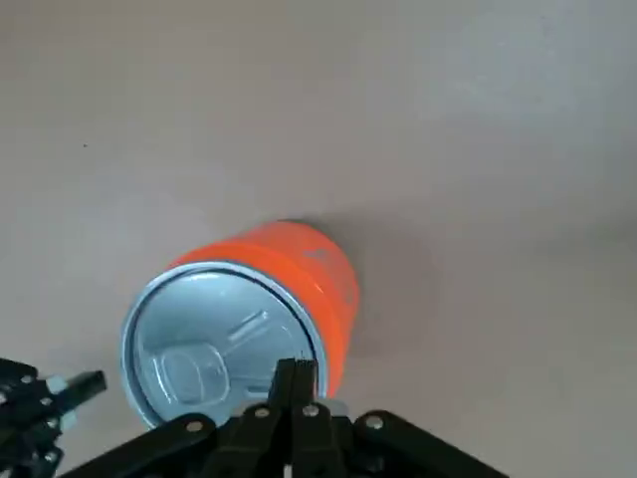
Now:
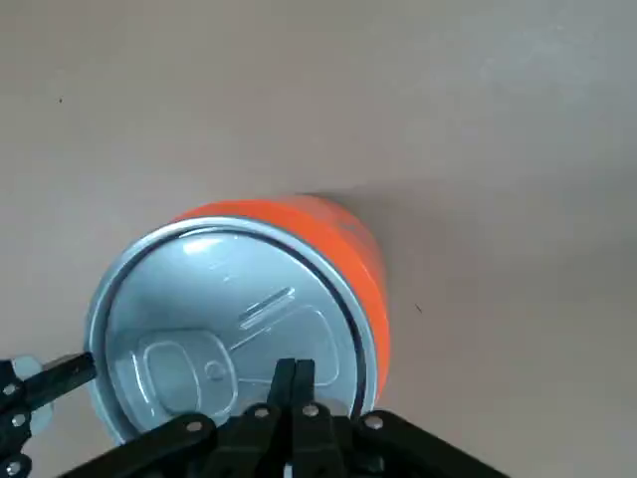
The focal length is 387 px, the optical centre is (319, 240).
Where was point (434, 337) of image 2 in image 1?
[403, 334]
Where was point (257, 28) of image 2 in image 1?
[243, 78]
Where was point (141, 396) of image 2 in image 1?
[161, 389]
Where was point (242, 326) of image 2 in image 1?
[231, 338]
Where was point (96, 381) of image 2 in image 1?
[128, 380]
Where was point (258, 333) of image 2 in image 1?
[242, 343]
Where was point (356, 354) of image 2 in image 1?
[313, 357]
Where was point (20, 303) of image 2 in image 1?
[56, 313]
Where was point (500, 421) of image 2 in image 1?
[461, 403]
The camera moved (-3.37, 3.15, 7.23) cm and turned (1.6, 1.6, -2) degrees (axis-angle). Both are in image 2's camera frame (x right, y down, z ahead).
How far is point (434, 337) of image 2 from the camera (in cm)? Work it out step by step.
Match in image 1: (403, 334)
Lens distortion: small
Without the rotation = (403, 334) rotated by (-1.6, -1.6, 2) degrees = (389, 348)
Parallax in x = 389 - 434 = -45 px
Pixels from centre = 389 - 319 = 70 px
Depth = (focal length · move right - pixels from centre · move ahead) / parallax = (387 · (-3.37) - 70 · 7.23) / (-45) = (-1304.19 - 506.1) / (-45) = -1810.29 / (-45) = 40.2 cm
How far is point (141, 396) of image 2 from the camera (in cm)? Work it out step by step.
Match in image 1: (161, 389)
Lens distortion: small
Without the rotation = (161, 389) rotated by (-1.6, -1.6, 2) degrees = (141, 397)
Parallax in y = 397 - 396 = 1 px, too small to triangulate
Depth ≈ 21.0 cm
